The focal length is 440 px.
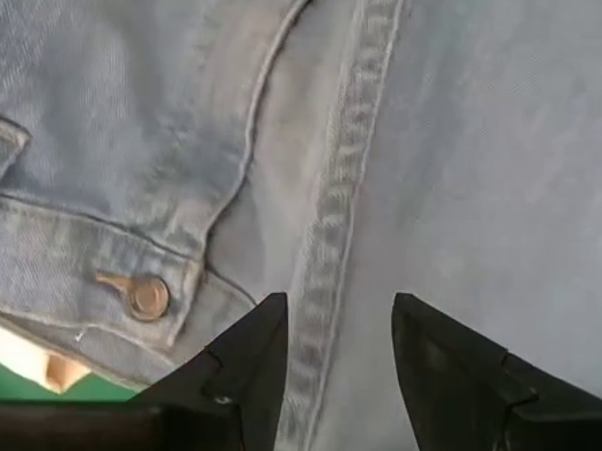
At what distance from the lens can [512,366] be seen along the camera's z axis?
66 millimetres

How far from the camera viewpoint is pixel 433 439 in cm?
7.7

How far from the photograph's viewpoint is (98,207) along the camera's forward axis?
16.2 centimetres

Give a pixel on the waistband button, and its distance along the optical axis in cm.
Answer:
[149,297], 16.7 cm

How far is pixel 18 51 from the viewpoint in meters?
0.144

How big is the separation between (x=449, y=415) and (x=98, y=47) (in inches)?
6.28

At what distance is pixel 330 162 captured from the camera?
172mm

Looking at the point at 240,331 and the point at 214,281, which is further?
the point at 214,281

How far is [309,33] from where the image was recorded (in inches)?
6.65

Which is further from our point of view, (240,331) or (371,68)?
(371,68)

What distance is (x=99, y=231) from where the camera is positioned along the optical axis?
163 millimetres

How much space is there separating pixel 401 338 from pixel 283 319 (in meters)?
0.025

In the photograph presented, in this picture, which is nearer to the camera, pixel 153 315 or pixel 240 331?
pixel 240 331

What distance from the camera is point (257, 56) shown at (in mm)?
167

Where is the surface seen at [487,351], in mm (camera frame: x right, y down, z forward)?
(30, 20, 70)

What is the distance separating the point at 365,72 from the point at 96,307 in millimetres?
138

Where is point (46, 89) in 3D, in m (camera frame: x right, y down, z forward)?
(-0.089, -0.047, 0.150)

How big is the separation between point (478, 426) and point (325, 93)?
0.136 meters
